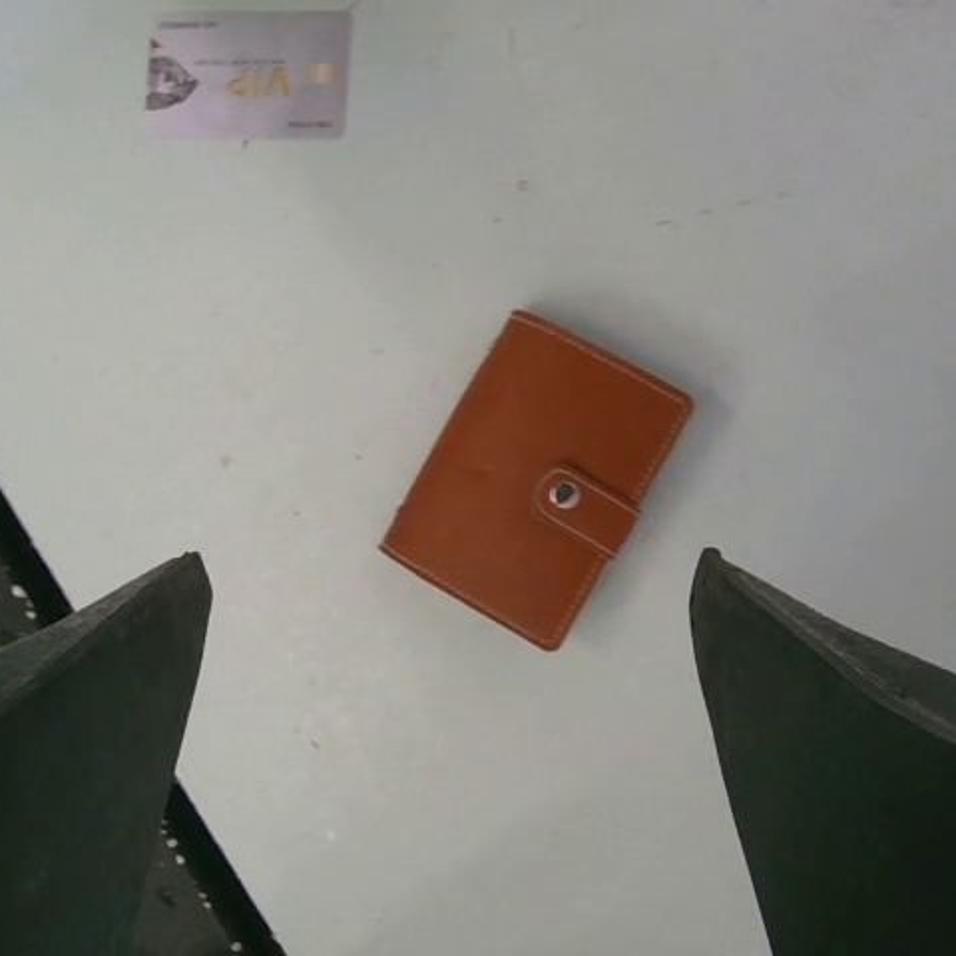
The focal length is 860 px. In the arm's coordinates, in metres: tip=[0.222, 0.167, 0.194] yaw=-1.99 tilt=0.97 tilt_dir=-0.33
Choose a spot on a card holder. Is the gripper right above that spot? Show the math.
Card holder: pixel (520, 508)
Going straight down, the gripper lands at: (500, 557)
Offset right in the picture: about 0.007 m
Offset up in the picture: about 0.018 m
Picture right, in the arm's axes = (cos(yaw), sin(yaw)) = (cos(-1.99), sin(-1.99)) = (-0.407, -0.913)
Picture up, in the arm's axes = (-sin(yaw), cos(yaw)) = (0.913, -0.407)
Move = offset right * picture right + offset up * picture up = 0.007 * (-0.407, -0.913) + 0.018 * (0.913, -0.407) = (0.014, -0.014) m
Target = tip + move = (0.222, 0.167) + (0.014, -0.014) = (0.236, 0.153) m
Length of the move = sqrt(0.014^2 + (-0.014)^2) = 0.01980 m
Lined up (within 0.02 m)? 0.01980 < 0.02, so yes
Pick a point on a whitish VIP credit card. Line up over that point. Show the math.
Whitish VIP credit card: pixel (245, 68)
Going straight down, the gripper lands at: (500, 557)
Offset right in the picture: about -0.107 m
Offset up in the picture: about 0.201 m
Picture right, in the arm's axes = (cos(yaw), sin(yaw)) = (cos(-1.99), sin(-1.99)) = (-0.407, -0.913)
Picture up, in the arm's axes = (-sin(yaw), cos(yaw)) = (0.913, -0.407)
Move = offset right * picture right + offset up * picture up = -0.107 * (-0.407, -0.913) + 0.201 * (0.913, -0.407) = (0.227, 0.016) m
Target = tip + move = (0.222, 0.167) + (0.227, 0.016) = (0.449, 0.183) m
Length of the move = sqrt(0.227^2 + 0.016^2) = 0.228 m
Lined up to begin with (within 0.02 m)? 0.228 >= 0.02, so no
